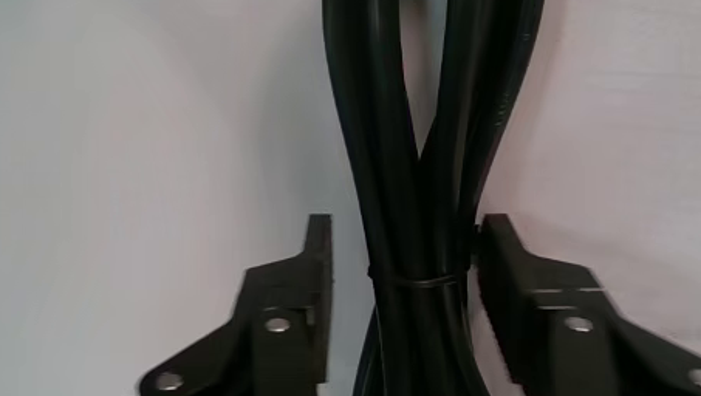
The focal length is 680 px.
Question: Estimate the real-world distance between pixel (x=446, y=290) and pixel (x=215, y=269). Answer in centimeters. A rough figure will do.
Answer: Approximately 9 cm.

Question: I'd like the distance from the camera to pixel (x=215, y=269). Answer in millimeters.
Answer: Pixel (x=215, y=269) sits about 218 mm away.

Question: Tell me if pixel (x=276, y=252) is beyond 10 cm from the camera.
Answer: yes

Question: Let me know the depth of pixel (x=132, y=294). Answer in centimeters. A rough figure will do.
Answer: Roughly 24 cm from the viewpoint.

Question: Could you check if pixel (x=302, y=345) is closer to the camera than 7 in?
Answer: yes

